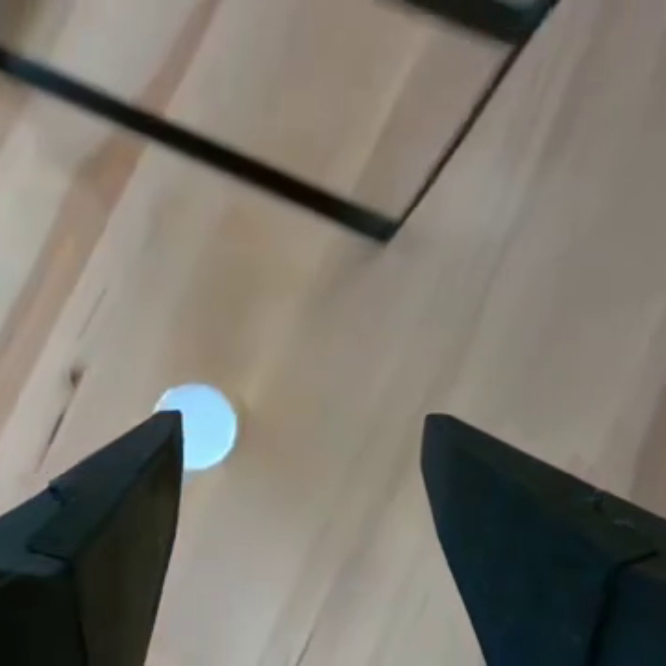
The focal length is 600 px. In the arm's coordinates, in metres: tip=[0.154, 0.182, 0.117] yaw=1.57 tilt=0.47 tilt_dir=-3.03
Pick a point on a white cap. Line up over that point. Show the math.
White cap: pixel (200, 400)
Going straight down, the gripper lands at: (305, 423)
Error right in the image ~ -0.043 m
Error up in the image ~ 0.009 m
Image right, in the arm's axes = (cos(yaw), sin(yaw)) = (cos(1.57), sin(1.57)) = (0.001, 1.000)
Image up, in the arm's axes = (-sin(yaw), cos(yaw)) = (-1.000, 0.001)
Move = error right * image right + error up * image up = -0.043 * (0.001, 1.000) + 0.009 * (-1.000, 0.001) = (-0.009, -0.043) m
Goal = tip + move = (0.154, 0.182) + (-0.009, -0.043) = (0.145, 0.139) m
Distance to move = sqrt((-0.009)**2 + (-0.043)**2) = 0.044 m
Lined up already (within 0.02 m)? 0.044 >= 0.02, so no
